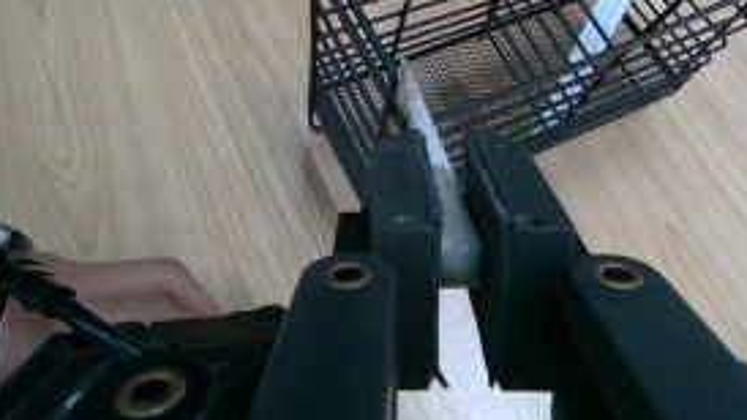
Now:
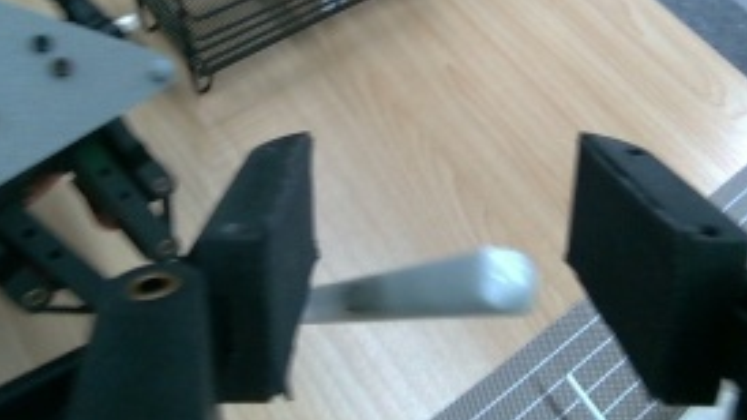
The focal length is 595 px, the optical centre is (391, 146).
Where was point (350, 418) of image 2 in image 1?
out of view
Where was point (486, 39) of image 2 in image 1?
[720, 191]
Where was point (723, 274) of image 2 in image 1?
on the gripper
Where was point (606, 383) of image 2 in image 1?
out of view
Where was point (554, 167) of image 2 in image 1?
out of view
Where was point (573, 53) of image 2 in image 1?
out of view
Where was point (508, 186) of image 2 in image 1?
out of view
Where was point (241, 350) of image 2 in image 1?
on the gripper
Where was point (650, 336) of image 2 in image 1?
on the gripper
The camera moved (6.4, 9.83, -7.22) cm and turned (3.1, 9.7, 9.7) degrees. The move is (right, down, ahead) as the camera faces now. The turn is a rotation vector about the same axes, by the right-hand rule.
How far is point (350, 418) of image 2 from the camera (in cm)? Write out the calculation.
Same point in image 1: out of view, so can't triangulate
Depth by eye ≈ 28.9 cm
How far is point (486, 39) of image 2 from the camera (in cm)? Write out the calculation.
Same point in image 1: (720, 191)
Lens distortion: small
Corrected for the turn = (720, 191) rotated by (-3.1, -9.7, -9.7) degrees = (605, 175)
Parallax in y = 175 - 39 = 136 px
Pixels from centre = 175 - 146 = 29 px
Depth = (focal length × move down - pixels from centre × move ahead) / parallax = (595 × 9.83 - 29 × (-7.22)) / 136 = (5848.85 - (-209.38)) / 136 = 6058.23 / 136 = 44.5 cm
